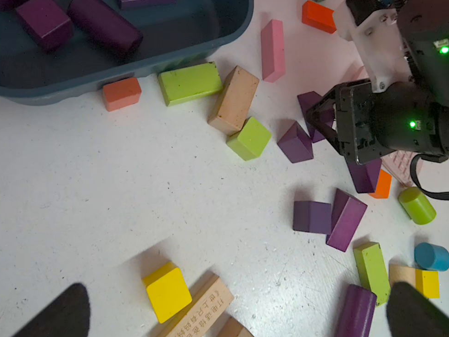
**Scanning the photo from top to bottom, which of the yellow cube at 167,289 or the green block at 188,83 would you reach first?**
the green block

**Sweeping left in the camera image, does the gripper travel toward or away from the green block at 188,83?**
toward

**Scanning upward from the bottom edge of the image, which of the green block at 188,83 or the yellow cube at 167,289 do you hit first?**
the yellow cube

